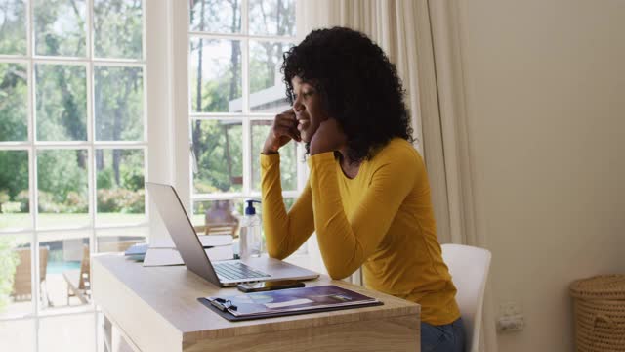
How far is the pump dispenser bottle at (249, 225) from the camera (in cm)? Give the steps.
Edge pixels: (250, 199), (250, 257)
Actual size across the line of sight ≈ 16.3 cm
Size in the image = 257 − 199 = 58 px
Focal length ≈ 690 px
Depth = focal length × actual size ÷ size in the image = 690 × 16.3 ÷ 58 = 193.9 cm
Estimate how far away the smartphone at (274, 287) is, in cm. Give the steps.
Edge pixels: (237, 288), (303, 282)
Actual size across the line of sight ≈ 13.9 cm
Size in the image = √((303 − 237)² + (288 − 282)²) = 66 px
Depth = focal length × actual size ÷ size in the image = 690 × 13.9 ÷ 66 = 145.3 cm
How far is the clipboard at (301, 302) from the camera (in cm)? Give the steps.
Edge pixels: (215, 312), (371, 297)
Actual size across the line of sight ≈ 29.0 cm
Size in the image = √((371 − 215)² + (312 − 297)²) = 157 px
Depth = focal length × actual size ÷ size in the image = 690 × 29.0 ÷ 157 = 127.5 cm
